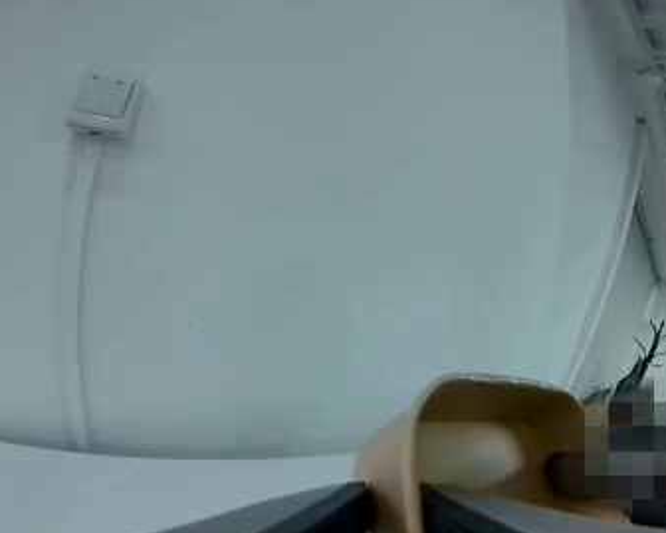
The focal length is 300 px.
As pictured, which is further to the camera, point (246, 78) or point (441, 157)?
point (441, 157)

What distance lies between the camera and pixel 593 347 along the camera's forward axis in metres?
1.800

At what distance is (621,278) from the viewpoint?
179.2cm

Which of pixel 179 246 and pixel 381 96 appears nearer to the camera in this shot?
pixel 179 246

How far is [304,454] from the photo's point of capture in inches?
22.34

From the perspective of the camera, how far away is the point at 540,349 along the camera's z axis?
3.253 ft

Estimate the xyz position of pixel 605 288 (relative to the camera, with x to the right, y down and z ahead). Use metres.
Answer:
(1.398, 0.038, 1.176)

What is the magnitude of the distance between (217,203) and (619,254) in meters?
1.804

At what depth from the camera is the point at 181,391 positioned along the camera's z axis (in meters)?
0.449

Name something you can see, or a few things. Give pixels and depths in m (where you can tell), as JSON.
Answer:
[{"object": "container", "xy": [486, 419], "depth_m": 0.135}, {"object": "wall switch", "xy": [104, 102]}]

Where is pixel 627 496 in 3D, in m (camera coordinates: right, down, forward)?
(0.159, 0.117, 0.081)

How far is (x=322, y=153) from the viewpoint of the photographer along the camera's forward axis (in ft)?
1.623

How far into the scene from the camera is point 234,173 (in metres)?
0.446

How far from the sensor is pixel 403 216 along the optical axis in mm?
581

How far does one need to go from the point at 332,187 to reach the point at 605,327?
268.9 cm

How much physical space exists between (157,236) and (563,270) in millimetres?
1253

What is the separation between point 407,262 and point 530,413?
477mm
